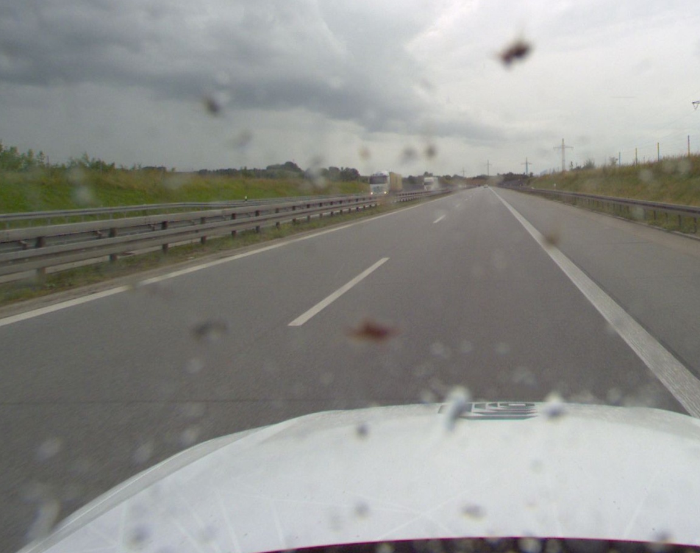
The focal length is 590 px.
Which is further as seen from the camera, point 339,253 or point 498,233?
point 498,233

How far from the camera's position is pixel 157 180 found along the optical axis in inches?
2073

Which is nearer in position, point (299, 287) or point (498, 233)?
point (299, 287)

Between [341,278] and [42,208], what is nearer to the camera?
[341,278]

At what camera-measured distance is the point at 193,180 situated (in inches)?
2325

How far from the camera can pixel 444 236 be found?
17923 mm

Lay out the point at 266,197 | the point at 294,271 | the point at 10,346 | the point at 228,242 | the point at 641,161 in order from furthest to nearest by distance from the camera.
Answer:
the point at 266,197, the point at 641,161, the point at 228,242, the point at 294,271, the point at 10,346

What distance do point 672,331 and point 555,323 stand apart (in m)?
1.24

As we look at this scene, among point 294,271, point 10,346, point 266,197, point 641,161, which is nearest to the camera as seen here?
point 10,346

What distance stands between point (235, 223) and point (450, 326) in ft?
41.2

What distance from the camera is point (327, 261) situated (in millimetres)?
12763

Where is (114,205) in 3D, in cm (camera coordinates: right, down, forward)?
(-1455, -483, 4203)

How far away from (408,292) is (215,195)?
5266 centimetres

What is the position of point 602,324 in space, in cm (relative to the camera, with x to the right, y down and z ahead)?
(269, 53, 605)

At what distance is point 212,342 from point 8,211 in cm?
2996

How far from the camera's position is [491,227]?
67.2 feet

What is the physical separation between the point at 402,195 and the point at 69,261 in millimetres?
43855

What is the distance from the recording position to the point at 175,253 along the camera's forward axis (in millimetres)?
15560

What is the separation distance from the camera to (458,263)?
11450 mm

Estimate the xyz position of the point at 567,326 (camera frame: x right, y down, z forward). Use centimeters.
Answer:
(232, 55, 610)

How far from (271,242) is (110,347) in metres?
12.5

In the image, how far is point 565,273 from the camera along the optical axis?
9469 millimetres

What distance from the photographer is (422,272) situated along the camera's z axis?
10.6 meters
